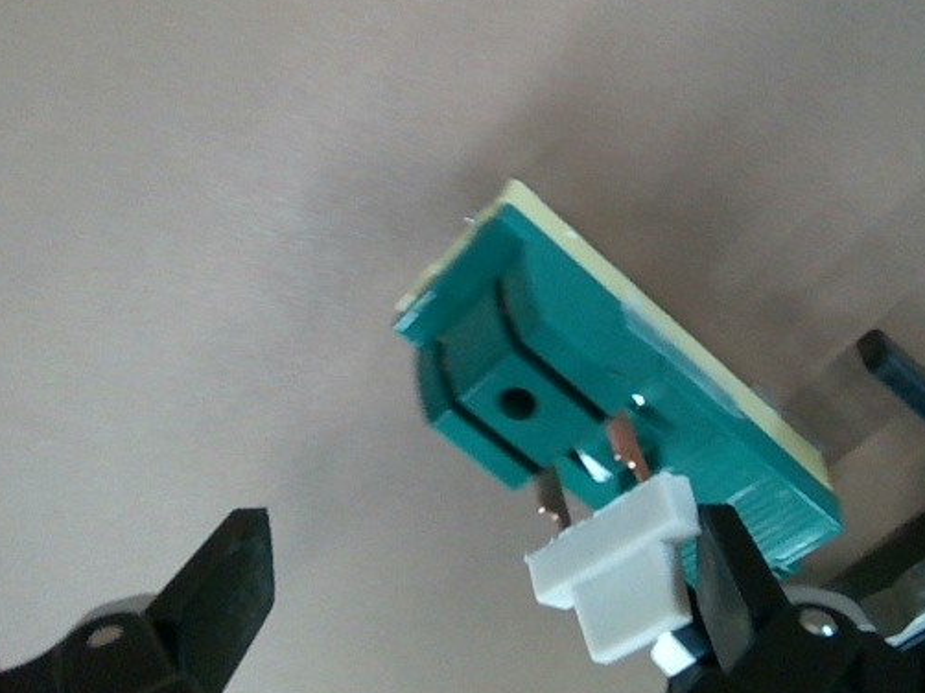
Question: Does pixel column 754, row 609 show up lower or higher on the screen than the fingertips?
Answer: In the 2D image, pixel column 754, row 609 appears lower than the fingertips.

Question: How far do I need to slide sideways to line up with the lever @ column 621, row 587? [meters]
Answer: About 0.029m to the right, I think.

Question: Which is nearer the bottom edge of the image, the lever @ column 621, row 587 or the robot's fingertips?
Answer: The lever @ column 621, row 587 is closer to the bottom edge than the robot's fingertips.

